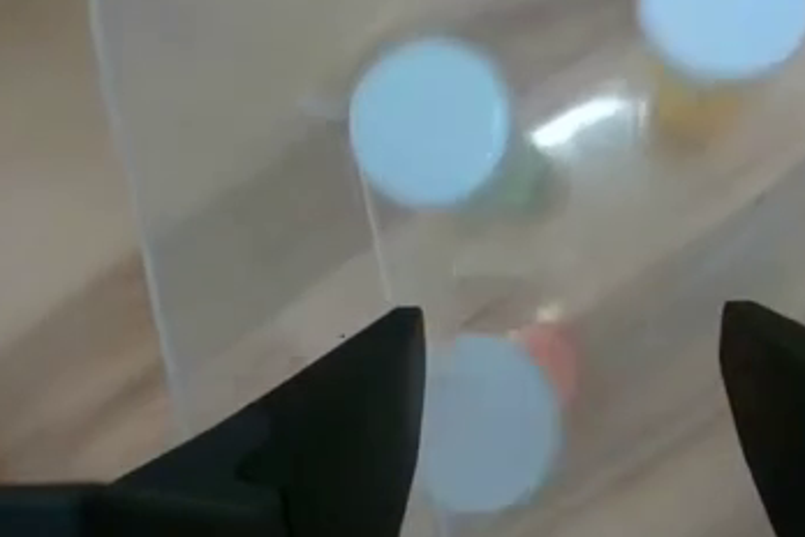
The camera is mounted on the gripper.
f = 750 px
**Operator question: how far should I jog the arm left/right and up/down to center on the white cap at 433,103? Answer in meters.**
Left: 0.02m; up: 0.03m

